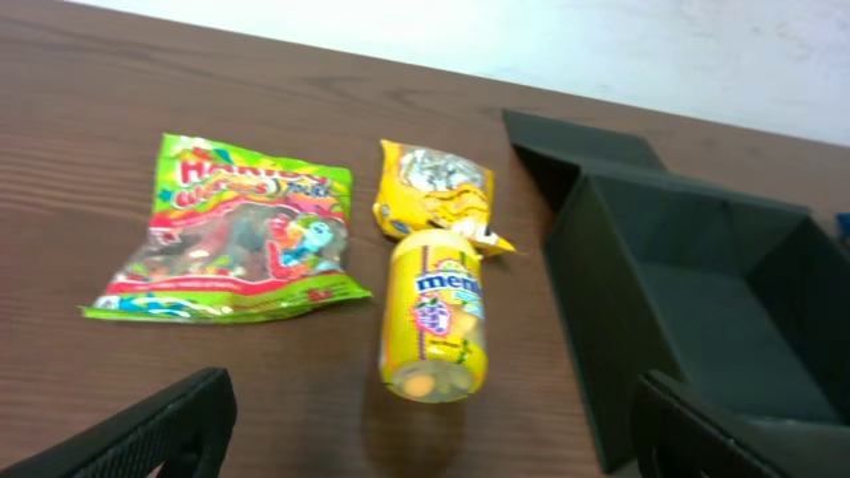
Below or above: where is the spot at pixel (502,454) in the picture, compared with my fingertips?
Below
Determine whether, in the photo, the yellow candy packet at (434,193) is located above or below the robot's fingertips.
Above
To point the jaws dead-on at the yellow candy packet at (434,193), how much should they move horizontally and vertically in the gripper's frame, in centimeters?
0.5 to the right, 4.1 down
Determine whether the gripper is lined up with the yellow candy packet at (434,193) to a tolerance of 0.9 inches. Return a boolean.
False
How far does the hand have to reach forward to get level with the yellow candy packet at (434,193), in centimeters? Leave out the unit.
24.1
